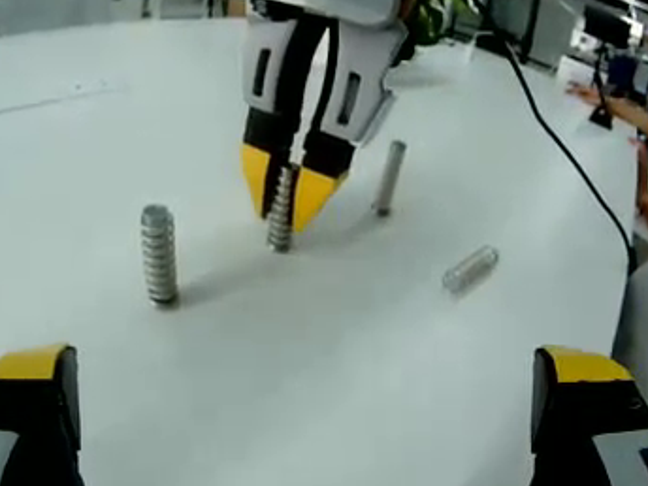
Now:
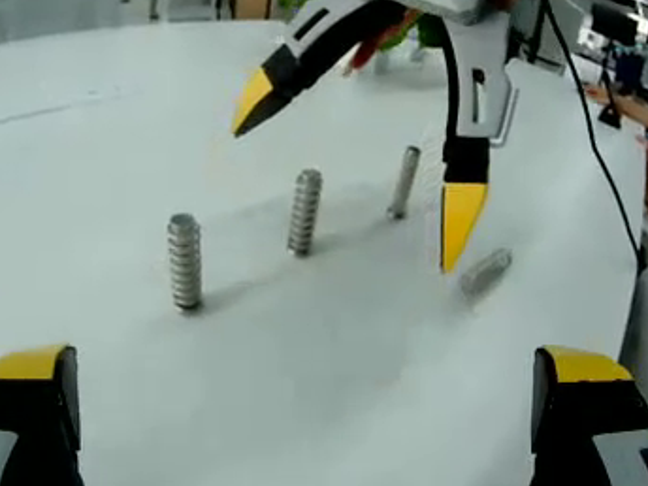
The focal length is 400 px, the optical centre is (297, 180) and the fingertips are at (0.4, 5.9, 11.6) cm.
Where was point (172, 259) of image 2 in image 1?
[145, 251]
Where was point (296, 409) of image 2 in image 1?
[277, 407]
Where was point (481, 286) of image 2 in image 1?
[466, 283]
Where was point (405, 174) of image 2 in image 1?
[390, 169]
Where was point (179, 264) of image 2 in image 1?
[153, 256]
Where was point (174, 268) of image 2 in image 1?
[147, 260]
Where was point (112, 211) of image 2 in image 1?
[93, 205]
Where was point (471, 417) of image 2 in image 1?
[460, 415]
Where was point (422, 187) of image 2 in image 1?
[408, 183]
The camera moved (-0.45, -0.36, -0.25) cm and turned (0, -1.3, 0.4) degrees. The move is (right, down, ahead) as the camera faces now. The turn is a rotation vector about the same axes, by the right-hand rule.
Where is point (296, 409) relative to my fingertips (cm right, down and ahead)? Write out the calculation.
Same point in image 1: (277, 407)
Lens distortion: too large to triangulate
Estimated depth ≈ 15.7 cm
Right of the camera ≈ 0.0 cm
Down from the camera ≈ 10.2 cm
From the fingertips = (right, down, depth) - fingertips = (0.0, 10.2, 15.7) - (0.4, 5.9, 11.6) = (-0.4, 4.3, 4.1) cm
Between the fingers? no
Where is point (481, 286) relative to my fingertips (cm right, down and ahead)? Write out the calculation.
Same point in image 1: (466, 283)
Lens distortion: too large to triangulate
Estimated depth ≈ 23.9 cm
Right of the camera ≈ 12.2 cm
Down from the camera ≈ 7.0 cm
From the fingertips = (right, down, depth) - fingertips = (12.2, 7.0, 23.9) - (0.4, 5.9, 11.6) = (11.8, 1.1, 12.3) cm
Between the fingers? no
